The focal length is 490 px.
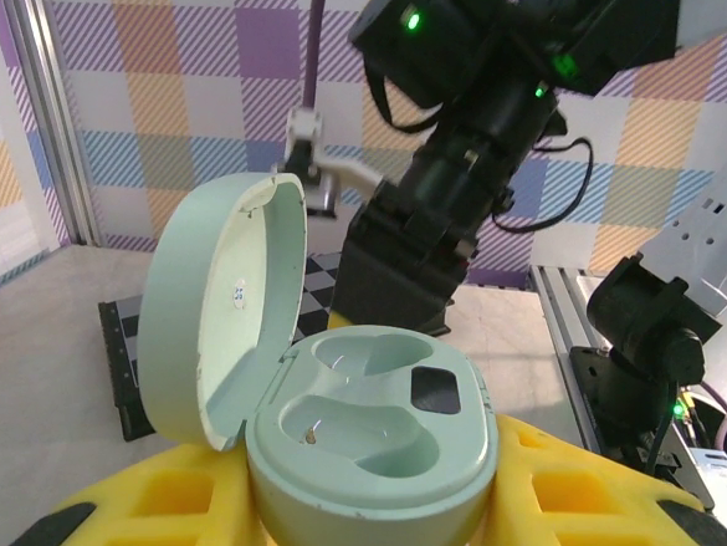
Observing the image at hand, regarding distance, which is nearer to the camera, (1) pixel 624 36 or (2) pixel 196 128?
(1) pixel 624 36

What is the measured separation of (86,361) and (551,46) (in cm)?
51.6

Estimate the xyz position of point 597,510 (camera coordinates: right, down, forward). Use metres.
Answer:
(0.035, 0.035, 0.071)

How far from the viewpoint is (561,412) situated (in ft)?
1.52

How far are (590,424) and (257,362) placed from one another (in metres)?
0.42

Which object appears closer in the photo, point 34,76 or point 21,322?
point 21,322

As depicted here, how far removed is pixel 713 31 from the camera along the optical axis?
0.864 feet

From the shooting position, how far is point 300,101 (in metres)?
0.69

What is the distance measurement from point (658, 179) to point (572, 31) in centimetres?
51.0

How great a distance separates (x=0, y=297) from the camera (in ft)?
2.04

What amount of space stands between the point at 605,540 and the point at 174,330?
6.4 centimetres

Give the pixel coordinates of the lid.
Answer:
(220, 307)

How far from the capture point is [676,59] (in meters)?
0.59

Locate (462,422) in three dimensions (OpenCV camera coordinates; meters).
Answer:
(0.017, 0.025, 0.081)

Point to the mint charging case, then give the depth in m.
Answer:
[370, 445], 0.080 m

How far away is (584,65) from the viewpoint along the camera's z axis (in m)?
0.24

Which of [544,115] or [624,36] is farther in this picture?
[544,115]

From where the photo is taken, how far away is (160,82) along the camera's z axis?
706mm

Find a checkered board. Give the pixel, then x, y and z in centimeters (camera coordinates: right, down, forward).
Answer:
(121, 340), at (-23.9, 6.6, 48.2)

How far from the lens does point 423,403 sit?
0.280ft
